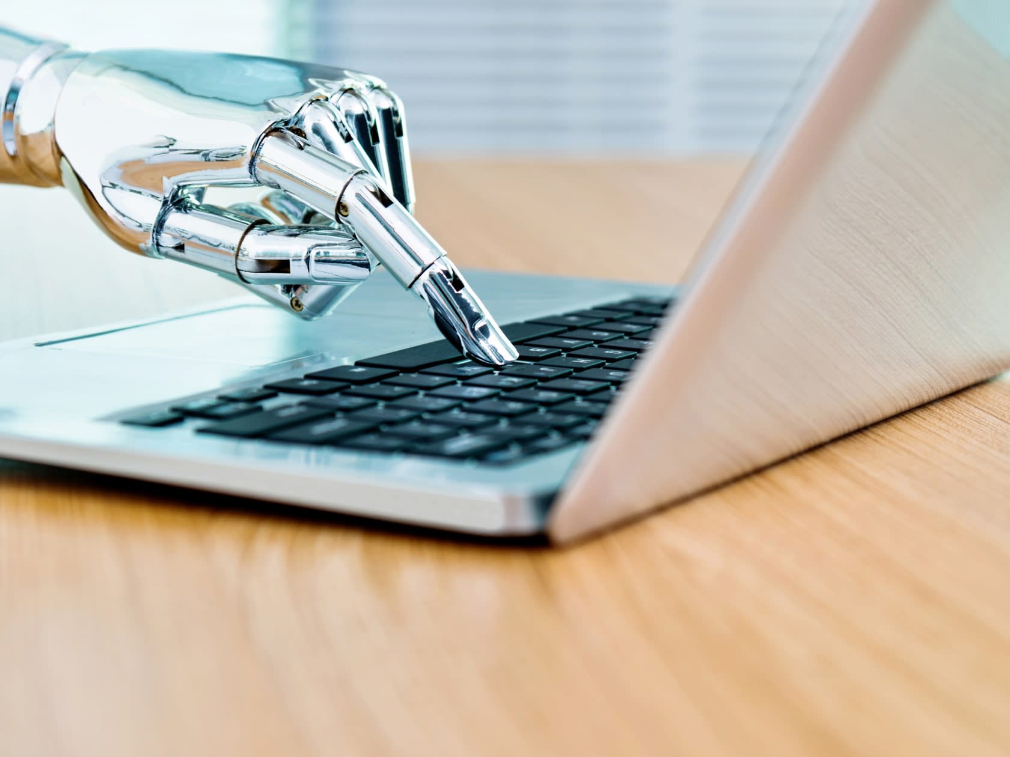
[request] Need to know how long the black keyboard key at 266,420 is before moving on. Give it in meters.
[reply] ~0.05 metres.
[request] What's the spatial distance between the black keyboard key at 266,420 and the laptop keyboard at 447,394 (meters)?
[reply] ~0.08 metres.
